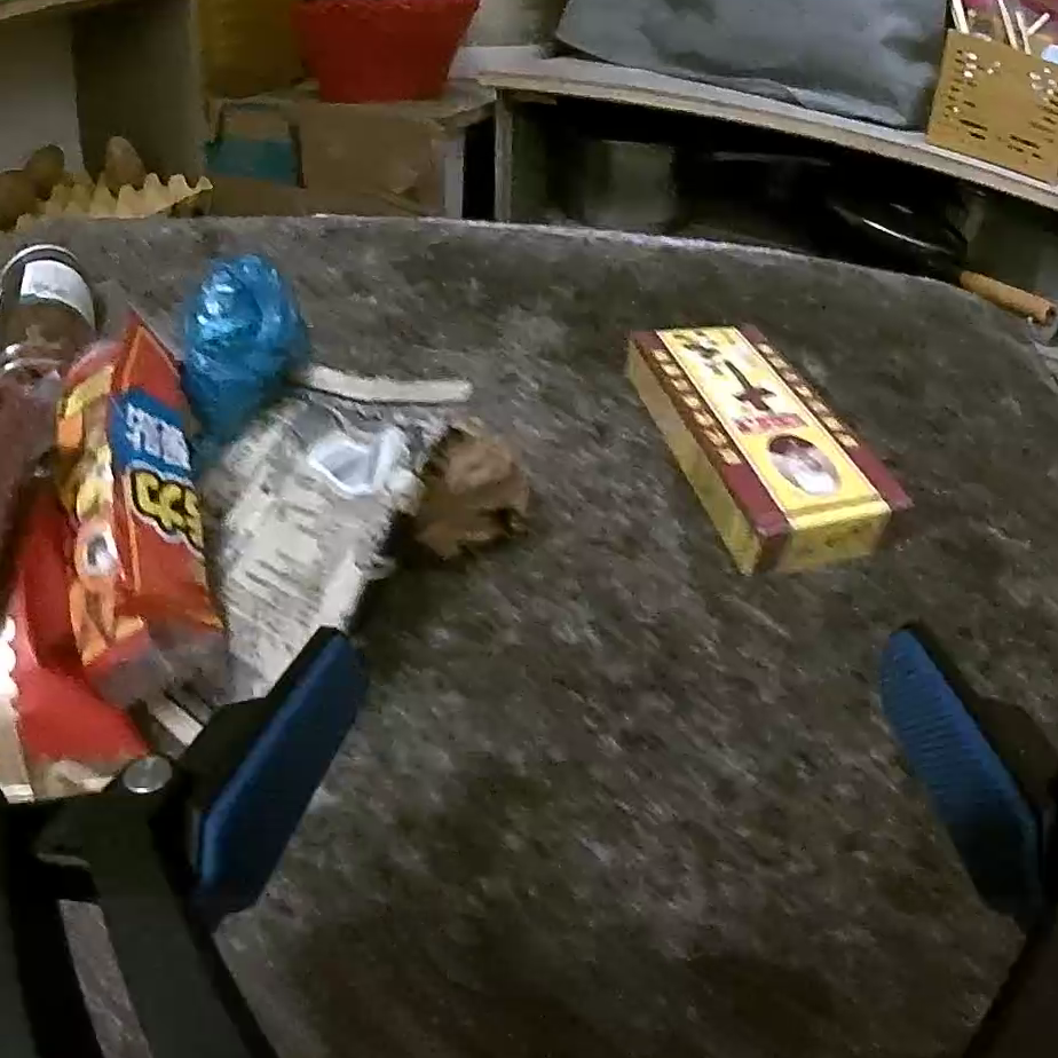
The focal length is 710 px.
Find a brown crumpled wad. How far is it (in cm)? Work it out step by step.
Position in the image: (476, 491)
Edge pixels: (441, 560), (502, 439)
Size in pixels = √((502 - 441)² + (560 - 439)²) = 136 px
Actual size ≈ 4.0 cm
Depth = focal length × actual size / size in pixels = 710 × 4.0 / 136 = 20.9 cm
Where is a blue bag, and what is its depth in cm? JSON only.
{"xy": [242, 342], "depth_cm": 20.1}
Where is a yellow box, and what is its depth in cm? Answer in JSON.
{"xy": [762, 445], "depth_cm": 23.3}
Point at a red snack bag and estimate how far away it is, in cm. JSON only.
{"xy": [145, 504], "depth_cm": 14.8}
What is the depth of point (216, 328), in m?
0.196
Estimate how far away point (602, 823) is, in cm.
14.3
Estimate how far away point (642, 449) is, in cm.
26.0
